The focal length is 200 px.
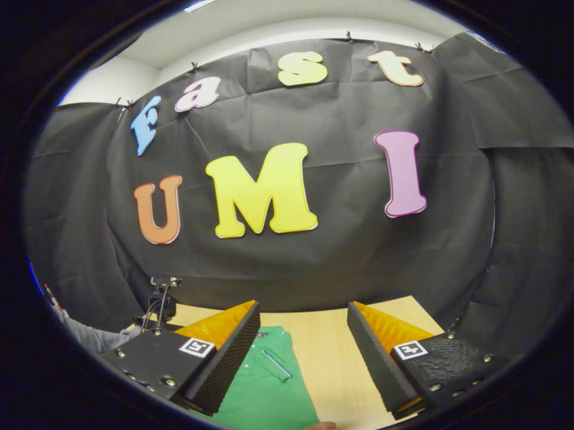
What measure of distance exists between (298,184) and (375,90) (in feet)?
1.70

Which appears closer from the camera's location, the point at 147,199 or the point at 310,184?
the point at 310,184

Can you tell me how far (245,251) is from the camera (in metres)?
0.62

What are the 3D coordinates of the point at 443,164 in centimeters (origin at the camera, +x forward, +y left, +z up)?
(47.0, -53.2, 20.7)

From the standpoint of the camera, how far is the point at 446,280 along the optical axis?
50.2 cm

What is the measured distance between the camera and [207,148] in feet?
2.06

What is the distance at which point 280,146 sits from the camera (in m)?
0.58

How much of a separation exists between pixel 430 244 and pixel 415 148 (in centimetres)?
37.5

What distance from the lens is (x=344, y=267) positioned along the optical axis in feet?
1.87

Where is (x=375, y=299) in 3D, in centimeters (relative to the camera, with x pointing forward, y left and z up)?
(58.1, -31.6, -35.3)

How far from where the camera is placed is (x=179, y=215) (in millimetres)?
655

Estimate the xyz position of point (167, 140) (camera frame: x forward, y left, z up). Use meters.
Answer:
(0.658, 0.535, 0.373)

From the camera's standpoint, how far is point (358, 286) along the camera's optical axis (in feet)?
1.90

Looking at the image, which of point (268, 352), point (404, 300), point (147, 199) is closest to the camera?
point (268, 352)

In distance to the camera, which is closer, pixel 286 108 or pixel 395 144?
pixel 395 144

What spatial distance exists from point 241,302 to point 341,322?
14.92 inches

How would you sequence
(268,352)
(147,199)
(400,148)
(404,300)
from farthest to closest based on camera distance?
1. (147,199)
2. (404,300)
3. (400,148)
4. (268,352)

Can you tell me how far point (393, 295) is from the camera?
22.33 inches

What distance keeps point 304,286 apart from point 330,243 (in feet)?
0.63

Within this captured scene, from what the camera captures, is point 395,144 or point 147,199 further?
point 147,199

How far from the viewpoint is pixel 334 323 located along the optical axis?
20.43 inches

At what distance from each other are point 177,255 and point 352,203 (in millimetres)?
688

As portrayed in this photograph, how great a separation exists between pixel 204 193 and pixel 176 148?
0.28 meters
